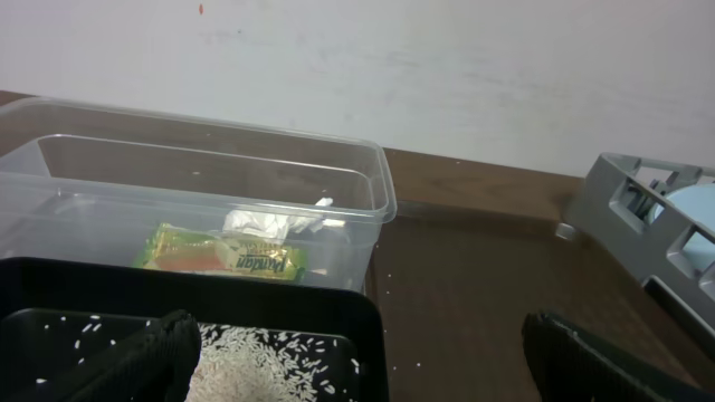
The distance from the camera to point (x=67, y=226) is 25 centimeters.
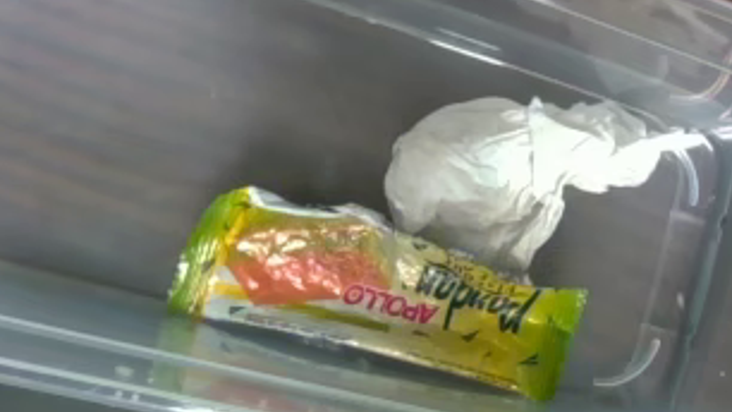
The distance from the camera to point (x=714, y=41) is 21 centimeters.
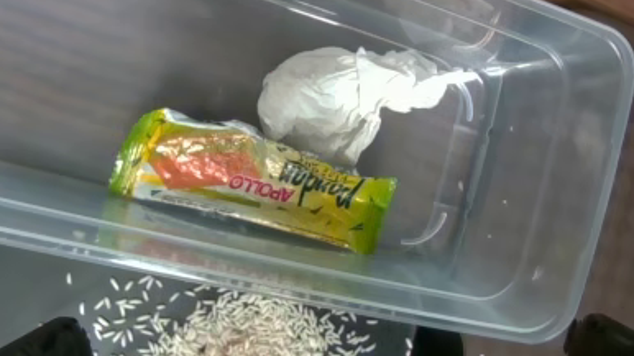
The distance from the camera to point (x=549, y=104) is 25 centimeters.
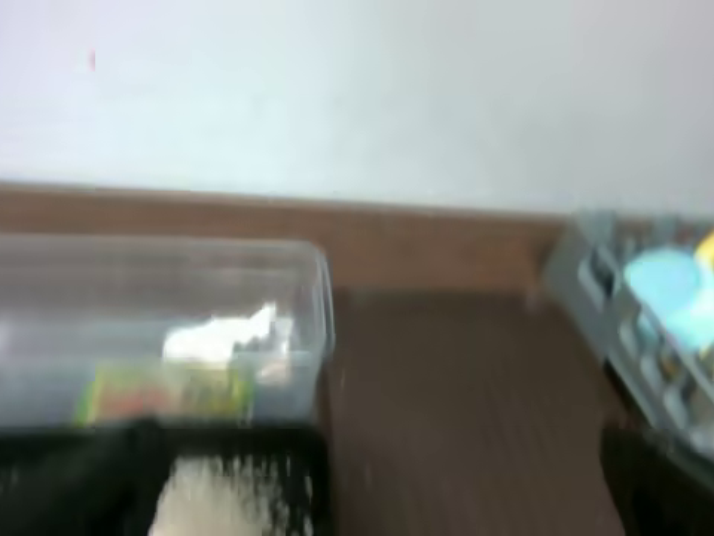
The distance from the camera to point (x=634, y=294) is 45 centimeters.
